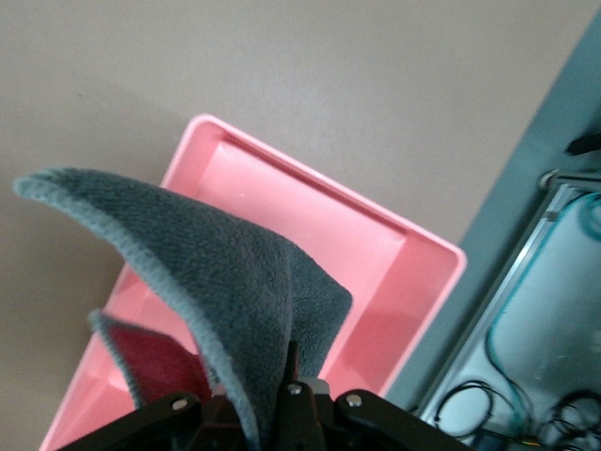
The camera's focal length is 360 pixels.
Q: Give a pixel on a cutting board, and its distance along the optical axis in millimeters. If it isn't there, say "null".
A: null
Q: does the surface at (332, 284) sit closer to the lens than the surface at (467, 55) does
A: yes
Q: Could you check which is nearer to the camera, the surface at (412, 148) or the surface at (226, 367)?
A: the surface at (226, 367)
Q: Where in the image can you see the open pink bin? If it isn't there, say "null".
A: (329, 183)
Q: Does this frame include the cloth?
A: yes
